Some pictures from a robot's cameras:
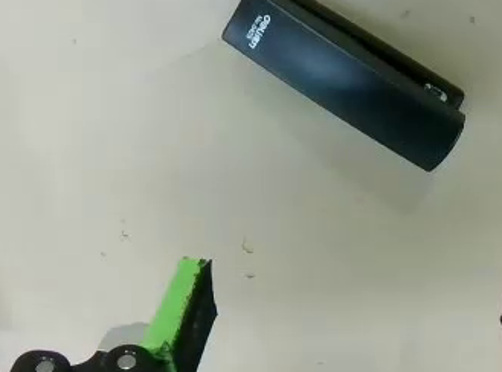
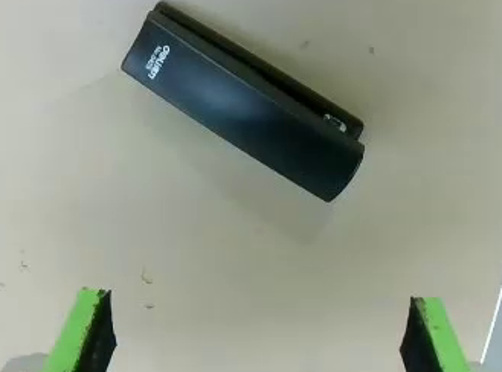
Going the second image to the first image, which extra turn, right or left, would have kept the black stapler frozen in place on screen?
right
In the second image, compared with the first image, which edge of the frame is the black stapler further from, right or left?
right
